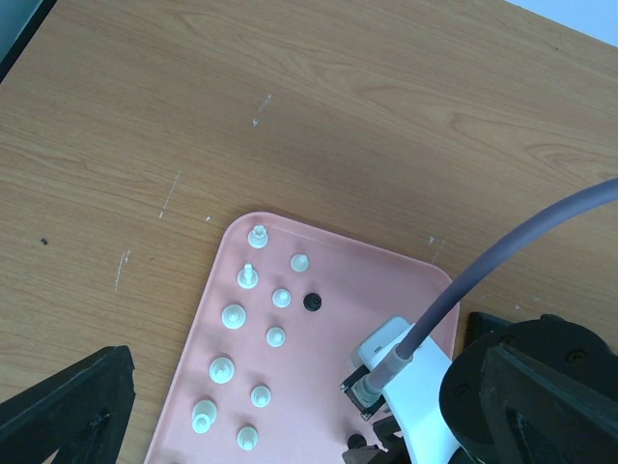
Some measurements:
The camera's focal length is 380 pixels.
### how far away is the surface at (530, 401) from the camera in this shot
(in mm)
About 74 mm.

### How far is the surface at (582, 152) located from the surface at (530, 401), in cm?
Looks like 46.7 cm.

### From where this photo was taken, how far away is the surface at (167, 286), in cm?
About 31.4 cm from the camera.

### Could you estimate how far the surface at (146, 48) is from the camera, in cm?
Around 36.6 cm.

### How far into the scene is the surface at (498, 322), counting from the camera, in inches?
I'd say 13.4 in.

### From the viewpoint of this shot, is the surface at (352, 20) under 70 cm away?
Yep

